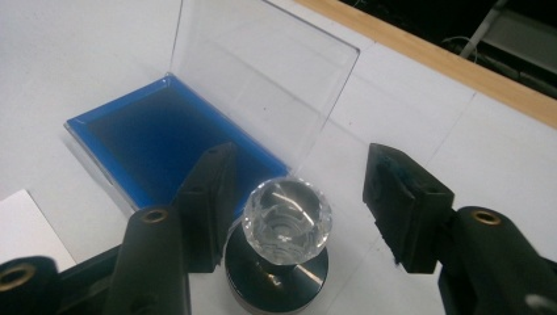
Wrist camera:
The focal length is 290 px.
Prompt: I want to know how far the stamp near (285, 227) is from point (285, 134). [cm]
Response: Best guess: 12.2 cm.

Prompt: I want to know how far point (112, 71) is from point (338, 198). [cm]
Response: Best guess: 22.4 cm.

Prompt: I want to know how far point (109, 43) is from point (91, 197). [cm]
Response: Best guess: 17.7 cm.

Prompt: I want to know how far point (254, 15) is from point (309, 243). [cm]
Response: Best guess: 14.4 cm.

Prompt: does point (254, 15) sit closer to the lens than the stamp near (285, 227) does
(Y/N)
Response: N

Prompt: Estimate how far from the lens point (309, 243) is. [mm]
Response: It's about 103 mm away.

